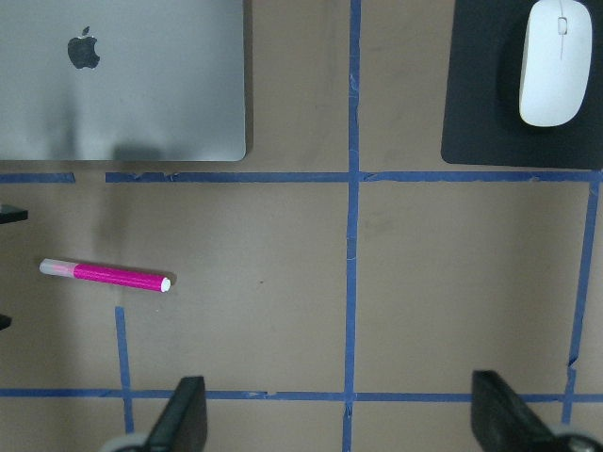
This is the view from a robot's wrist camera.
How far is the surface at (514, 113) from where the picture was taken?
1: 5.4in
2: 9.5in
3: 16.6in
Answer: 3
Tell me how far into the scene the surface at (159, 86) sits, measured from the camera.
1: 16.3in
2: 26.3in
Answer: 1
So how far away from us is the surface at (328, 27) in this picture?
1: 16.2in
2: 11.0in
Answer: 1
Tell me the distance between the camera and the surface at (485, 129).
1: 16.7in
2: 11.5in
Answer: 1
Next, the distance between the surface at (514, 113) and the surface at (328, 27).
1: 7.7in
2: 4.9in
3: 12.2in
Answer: 1
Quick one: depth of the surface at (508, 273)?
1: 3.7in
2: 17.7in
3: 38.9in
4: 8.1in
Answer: 2
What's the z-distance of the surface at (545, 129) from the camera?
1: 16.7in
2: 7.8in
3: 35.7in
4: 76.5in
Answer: 1
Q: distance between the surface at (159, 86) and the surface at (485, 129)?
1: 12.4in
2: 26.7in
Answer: 1
